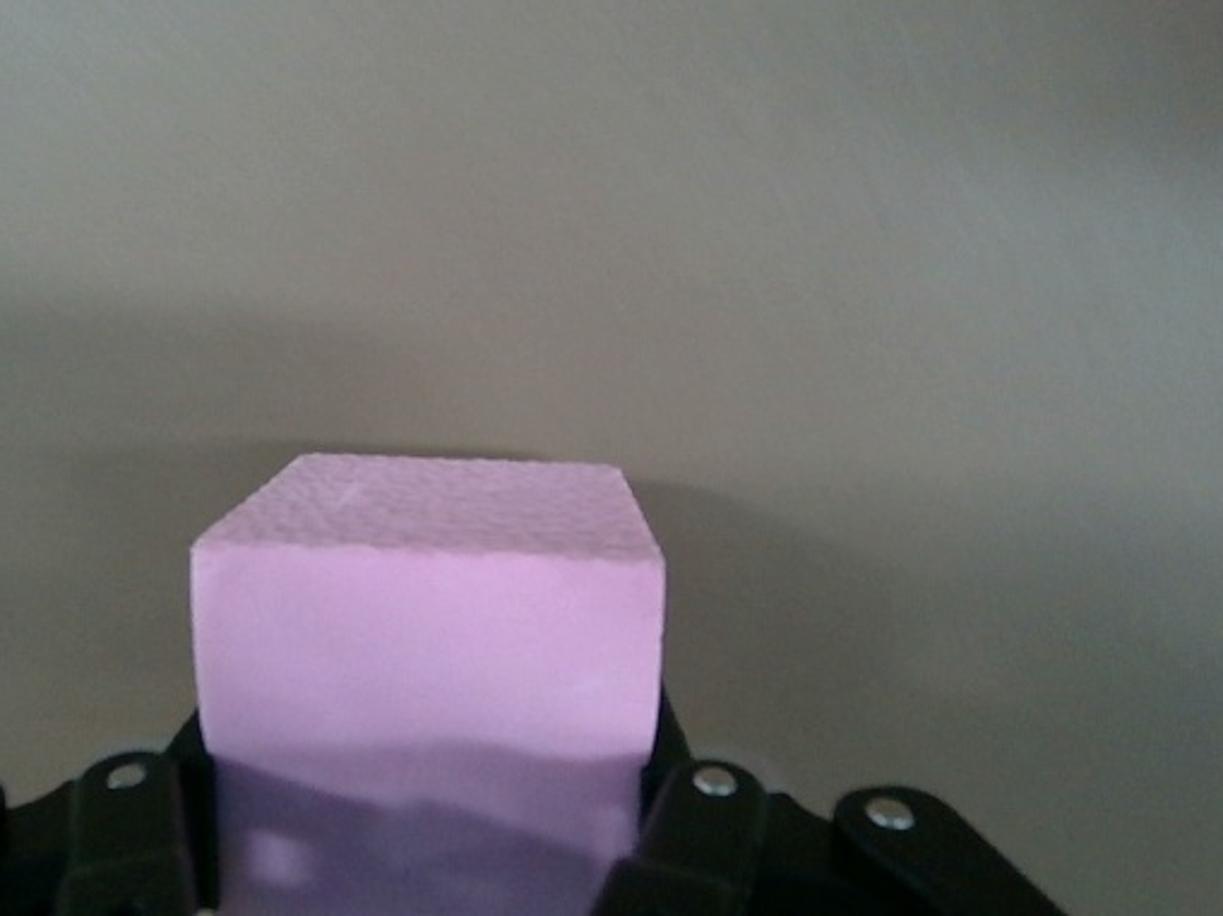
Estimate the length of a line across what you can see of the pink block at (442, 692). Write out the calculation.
True size ≈ 5.6 cm
Edges: (199, 696), (655, 689)
Size in the image = √((655 − 199)² + (696 − 689)²) = 456 px
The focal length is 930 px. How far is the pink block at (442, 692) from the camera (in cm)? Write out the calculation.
Depth = focal length × true size ÷ size in the image = 930 × 5.6 ÷ 456 = 11.4 cm
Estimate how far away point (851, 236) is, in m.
0.195
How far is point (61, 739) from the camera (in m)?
0.211
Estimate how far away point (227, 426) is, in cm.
20.2
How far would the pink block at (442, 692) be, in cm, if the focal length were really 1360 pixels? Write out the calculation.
Depth = focal length × true size ÷ size in the image = 1360 × 5.6 ÷ 456 = 16.7 cm
